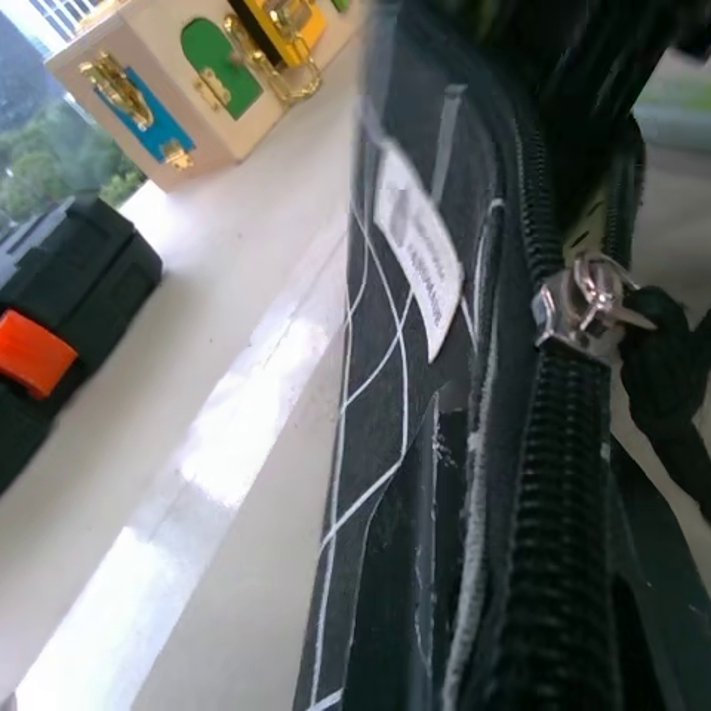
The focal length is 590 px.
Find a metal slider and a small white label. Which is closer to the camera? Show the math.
Metal slider: at (578, 307), depth ≈ 6.3 cm
Small white label: at (409, 221), depth ≈ 11.9 cm
Compare the depths: 6.3 < 11.9
Answer: metal slider
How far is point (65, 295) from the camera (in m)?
0.284
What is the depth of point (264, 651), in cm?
13.9
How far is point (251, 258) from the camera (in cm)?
30.0
